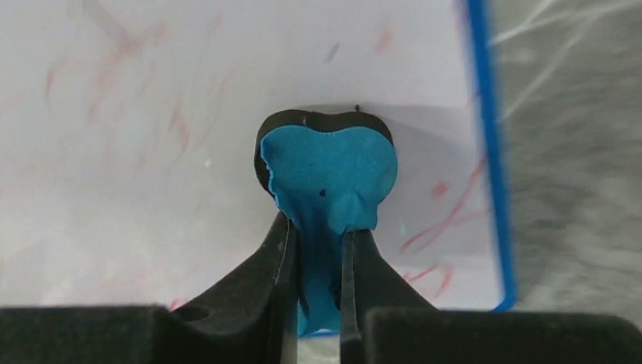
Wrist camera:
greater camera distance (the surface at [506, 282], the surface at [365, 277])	surface at [506, 282]
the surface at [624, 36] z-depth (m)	0.18
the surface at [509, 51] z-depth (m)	0.21
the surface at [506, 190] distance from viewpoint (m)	0.22
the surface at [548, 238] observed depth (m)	0.21
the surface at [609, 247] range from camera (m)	0.19
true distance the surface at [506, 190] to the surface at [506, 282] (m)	0.04
